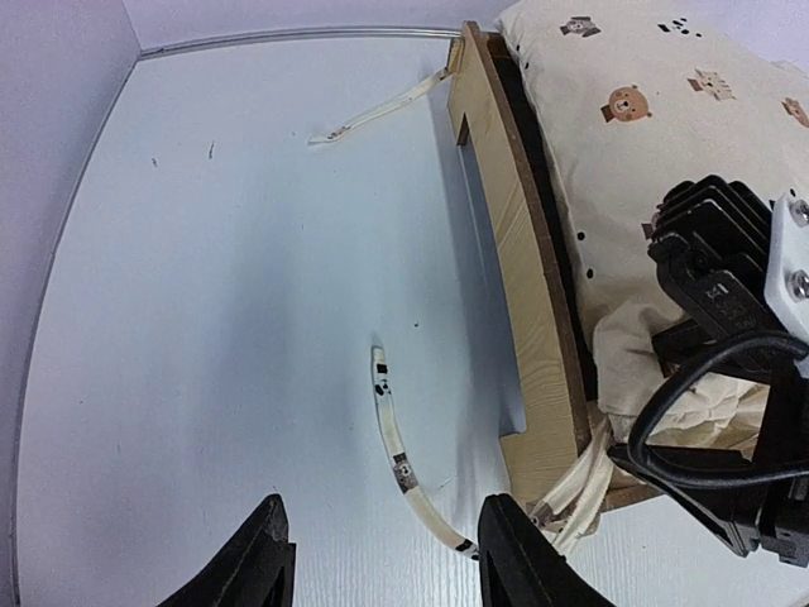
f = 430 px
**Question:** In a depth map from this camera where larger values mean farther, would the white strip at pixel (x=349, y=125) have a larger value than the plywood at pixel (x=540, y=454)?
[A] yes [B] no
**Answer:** A

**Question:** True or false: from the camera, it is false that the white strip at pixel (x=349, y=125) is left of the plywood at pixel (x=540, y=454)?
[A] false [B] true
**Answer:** A

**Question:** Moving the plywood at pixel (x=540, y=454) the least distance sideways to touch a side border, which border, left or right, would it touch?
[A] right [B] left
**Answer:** A

